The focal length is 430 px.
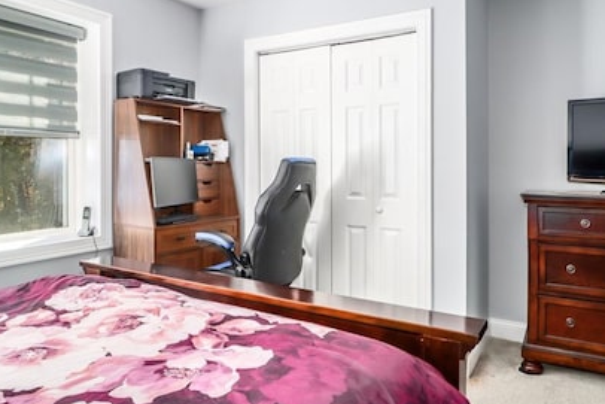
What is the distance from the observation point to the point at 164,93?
2964 millimetres

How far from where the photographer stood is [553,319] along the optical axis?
2.48m

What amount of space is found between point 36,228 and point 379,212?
2.20 meters

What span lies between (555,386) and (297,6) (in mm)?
2895

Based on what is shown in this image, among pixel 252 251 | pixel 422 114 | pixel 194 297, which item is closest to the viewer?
pixel 194 297

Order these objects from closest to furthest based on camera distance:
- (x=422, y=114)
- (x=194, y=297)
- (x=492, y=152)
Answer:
(x=194, y=297), (x=422, y=114), (x=492, y=152)

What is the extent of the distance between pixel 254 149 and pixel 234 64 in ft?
2.32

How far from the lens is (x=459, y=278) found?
2.60 meters

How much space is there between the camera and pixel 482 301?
3.05 metres

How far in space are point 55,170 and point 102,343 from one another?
216 centimetres

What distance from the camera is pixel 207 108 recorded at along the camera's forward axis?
128 inches

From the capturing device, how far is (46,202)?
2.85 m

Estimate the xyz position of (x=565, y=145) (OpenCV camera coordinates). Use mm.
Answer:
(1793, -390, 2871)

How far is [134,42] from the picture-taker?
120 inches

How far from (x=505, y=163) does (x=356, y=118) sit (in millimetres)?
1146

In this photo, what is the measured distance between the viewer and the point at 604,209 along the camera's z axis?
90.6 inches

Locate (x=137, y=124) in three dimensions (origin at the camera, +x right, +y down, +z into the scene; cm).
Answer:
(-108, -52, 285)

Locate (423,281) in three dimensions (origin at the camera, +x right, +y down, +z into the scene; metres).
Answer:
(0.76, 0.48, 2.70)

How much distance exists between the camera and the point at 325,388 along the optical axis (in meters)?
0.87

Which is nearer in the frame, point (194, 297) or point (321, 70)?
point (194, 297)

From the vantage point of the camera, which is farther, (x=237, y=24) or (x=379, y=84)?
(x=237, y=24)

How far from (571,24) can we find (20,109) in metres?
3.55

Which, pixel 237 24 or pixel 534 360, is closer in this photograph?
pixel 534 360
